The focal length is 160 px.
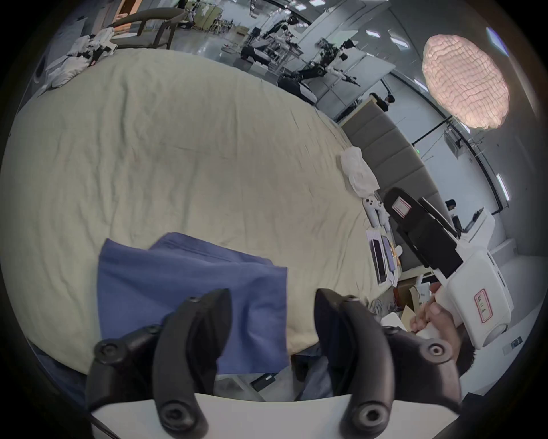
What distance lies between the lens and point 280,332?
0.675 ft

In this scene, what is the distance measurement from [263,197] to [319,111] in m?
1.035

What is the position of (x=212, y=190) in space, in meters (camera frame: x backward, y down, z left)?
(-0.260, -0.050, 0.105)

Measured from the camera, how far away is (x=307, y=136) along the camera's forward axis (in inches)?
23.28

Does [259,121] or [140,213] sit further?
[259,121]

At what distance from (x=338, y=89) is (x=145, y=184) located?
11.692 feet

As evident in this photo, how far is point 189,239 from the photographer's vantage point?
204 millimetres

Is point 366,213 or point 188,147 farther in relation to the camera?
point 366,213

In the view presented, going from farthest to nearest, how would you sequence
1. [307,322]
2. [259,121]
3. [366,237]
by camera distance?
1. [366,237]
2. [259,121]
3. [307,322]

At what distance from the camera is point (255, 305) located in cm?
20.9

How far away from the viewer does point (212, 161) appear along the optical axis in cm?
28.3

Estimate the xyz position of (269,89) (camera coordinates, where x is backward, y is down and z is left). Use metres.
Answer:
(-0.652, -0.665, 0.025)

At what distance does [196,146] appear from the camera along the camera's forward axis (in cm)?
27.4

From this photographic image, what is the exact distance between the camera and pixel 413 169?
65.5cm

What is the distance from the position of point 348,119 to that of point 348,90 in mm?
2023

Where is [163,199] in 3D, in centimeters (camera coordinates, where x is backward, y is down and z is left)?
(-20.4, -3.1, 16.6)

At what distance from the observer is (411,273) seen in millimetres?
617

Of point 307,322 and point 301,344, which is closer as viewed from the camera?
point 301,344

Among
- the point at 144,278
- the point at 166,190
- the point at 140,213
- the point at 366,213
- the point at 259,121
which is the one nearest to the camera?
the point at 144,278

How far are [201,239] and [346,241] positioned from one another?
0.382 meters

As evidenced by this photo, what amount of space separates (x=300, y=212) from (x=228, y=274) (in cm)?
22.0

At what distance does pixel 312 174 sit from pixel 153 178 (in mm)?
411

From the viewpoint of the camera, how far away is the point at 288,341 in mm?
220
